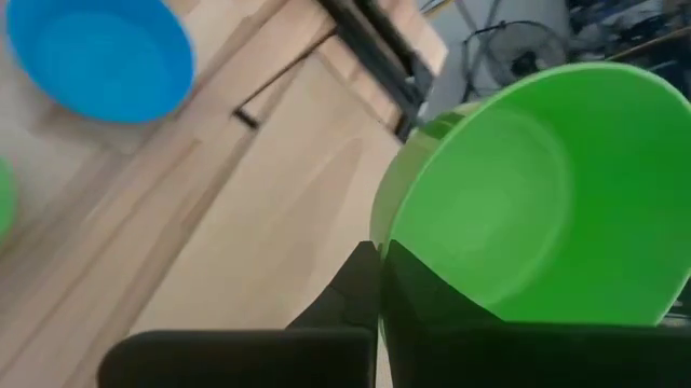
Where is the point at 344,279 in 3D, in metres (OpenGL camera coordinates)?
(0.000, -0.018, -0.077)

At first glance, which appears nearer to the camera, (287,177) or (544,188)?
(544,188)

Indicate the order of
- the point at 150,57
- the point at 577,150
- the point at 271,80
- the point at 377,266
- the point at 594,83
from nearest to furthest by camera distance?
the point at 377,266 < the point at 594,83 < the point at 577,150 < the point at 150,57 < the point at 271,80

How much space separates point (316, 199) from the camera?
9.57 inches

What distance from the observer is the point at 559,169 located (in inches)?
6.11

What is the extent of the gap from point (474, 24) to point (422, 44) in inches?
91.82

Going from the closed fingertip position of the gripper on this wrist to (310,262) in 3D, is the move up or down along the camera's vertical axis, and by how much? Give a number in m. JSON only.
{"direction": "down", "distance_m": 0.026}

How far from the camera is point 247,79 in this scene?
38.3cm

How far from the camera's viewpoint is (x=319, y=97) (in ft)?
0.830

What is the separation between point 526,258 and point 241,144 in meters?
0.295

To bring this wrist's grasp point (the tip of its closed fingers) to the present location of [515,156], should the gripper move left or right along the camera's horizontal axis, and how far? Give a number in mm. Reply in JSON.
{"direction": "right", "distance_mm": 64}

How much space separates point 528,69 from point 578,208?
2.495m

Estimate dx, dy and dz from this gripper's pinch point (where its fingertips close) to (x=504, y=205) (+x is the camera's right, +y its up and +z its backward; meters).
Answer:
(0.062, 0.014, -0.048)

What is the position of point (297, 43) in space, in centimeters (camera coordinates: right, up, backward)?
(-5.6, 18.9, -43.2)

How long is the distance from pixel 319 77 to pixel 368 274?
0.674ft

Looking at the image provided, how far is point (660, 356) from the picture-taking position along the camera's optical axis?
0.115 feet

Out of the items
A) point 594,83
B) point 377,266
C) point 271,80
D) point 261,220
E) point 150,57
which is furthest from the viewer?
point 271,80

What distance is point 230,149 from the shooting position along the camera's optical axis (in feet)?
1.186

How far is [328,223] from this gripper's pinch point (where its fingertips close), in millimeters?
139

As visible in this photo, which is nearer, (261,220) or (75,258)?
(261,220)

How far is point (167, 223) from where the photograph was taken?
31.5 cm

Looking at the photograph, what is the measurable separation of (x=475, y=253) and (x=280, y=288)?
119mm

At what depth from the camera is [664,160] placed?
124 mm

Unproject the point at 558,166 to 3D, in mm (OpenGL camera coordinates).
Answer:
(96, 13, -155)

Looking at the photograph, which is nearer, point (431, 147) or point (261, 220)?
point (431, 147)

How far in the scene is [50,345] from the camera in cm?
25.6

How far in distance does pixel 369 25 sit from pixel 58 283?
1.550 feet
